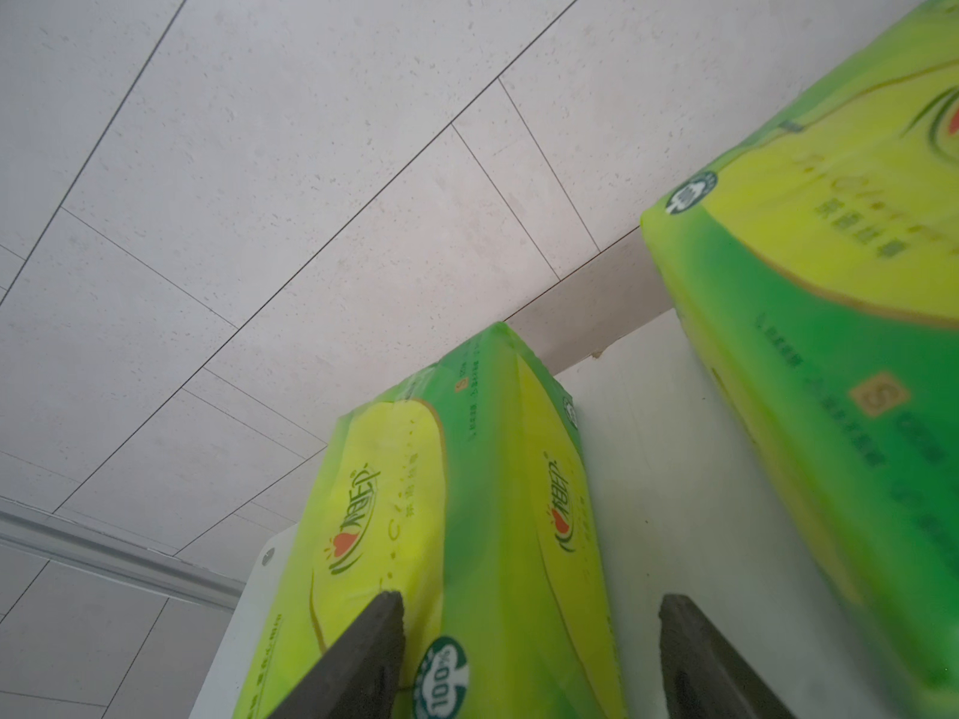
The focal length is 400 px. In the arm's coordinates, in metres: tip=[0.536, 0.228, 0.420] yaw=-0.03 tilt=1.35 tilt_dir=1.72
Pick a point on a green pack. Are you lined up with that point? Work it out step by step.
Green pack: pixel (448, 510)
Where the gripper would land, going straight down: (530, 610)
Offset right in the image ≈ -0.017 m
Offset up in the image ≈ 0.023 m
Image right, in the arm's axes = (cos(yaw), sin(yaw)) = (cos(-0.03), sin(-0.03)) = (1.000, -0.030)
Image up, in the arm's axes = (-sin(yaw), cos(yaw)) = (0.030, 1.000)
Move = offset right × image right + offset up × image up = -0.017 × (1.000, -0.030) + 0.023 × (0.030, 1.000) = (-0.016, 0.024) m
New position = tip + move = (0.536, 0.228) + (-0.016, 0.024) = (0.520, 0.252) m
Length of the move = √((-0.016)² + 0.024²) = 0.029 m
Lined up (within 0.02 m)? 0.029 ≥ 0.02, so no
